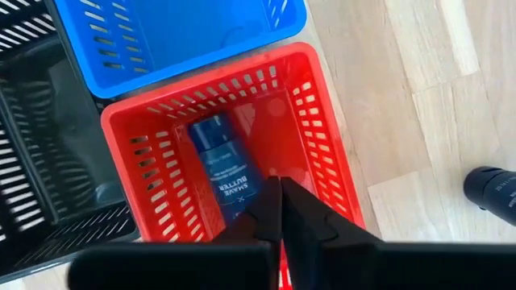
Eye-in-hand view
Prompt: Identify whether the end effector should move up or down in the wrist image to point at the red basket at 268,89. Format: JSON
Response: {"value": "up"}

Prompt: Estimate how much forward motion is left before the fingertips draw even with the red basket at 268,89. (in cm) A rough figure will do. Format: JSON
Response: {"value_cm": 7}

